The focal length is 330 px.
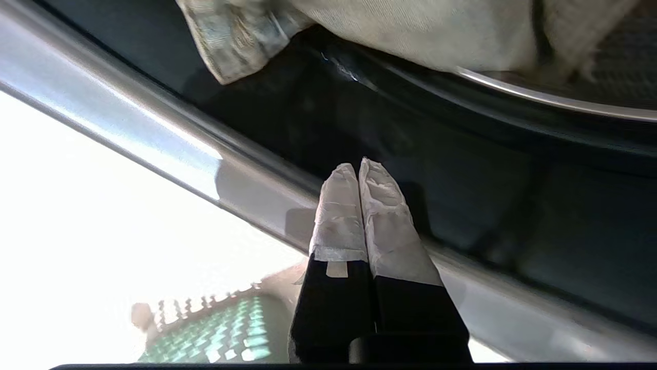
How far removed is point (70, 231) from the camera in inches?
18.34

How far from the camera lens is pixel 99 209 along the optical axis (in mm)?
477

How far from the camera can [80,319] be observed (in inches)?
18.21

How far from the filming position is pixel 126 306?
481 millimetres

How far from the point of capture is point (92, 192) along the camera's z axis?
476 mm

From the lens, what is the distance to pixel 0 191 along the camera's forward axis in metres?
0.448

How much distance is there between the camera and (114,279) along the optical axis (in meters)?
0.477

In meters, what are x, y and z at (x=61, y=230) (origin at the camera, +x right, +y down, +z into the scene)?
(-0.381, 0.064, 0.463)

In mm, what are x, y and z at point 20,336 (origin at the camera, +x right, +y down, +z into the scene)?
(-420, 206, 444)

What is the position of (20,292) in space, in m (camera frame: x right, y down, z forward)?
(-0.423, 0.147, 0.447)

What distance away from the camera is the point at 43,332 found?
45.1cm

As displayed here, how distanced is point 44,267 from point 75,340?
11.1 cm

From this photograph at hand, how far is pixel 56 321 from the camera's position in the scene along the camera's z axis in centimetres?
45.5
